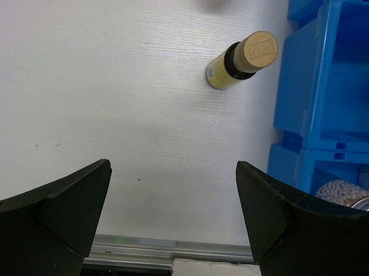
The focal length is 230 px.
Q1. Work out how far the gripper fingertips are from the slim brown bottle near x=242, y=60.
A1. 0.104 meters

